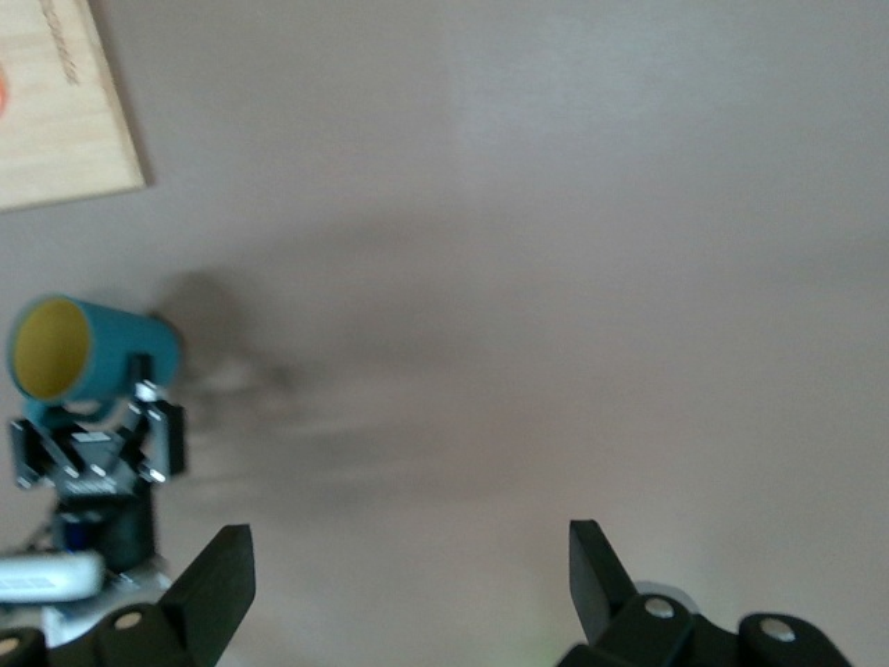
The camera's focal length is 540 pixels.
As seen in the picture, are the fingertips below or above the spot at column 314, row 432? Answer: In the picture, the fingertips are below the spot at column 314, row 432.
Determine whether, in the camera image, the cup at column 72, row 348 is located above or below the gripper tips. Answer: The cup at column 72, row 348 appears above the gripper tips in the camera image.
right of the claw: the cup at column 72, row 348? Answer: no
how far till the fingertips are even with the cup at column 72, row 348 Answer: 257 millimeters in the pointing direction.
